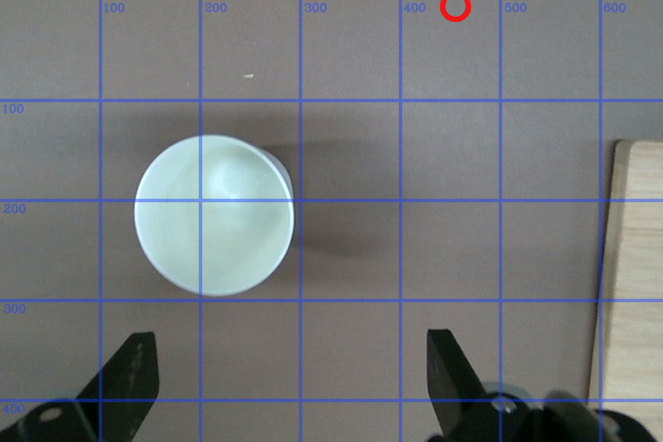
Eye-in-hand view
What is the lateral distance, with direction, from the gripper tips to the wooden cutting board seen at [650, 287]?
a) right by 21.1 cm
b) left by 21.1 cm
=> a) right by 21.1 cm
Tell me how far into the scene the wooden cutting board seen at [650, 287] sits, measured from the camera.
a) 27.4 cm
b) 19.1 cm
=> a) 27.4 cm
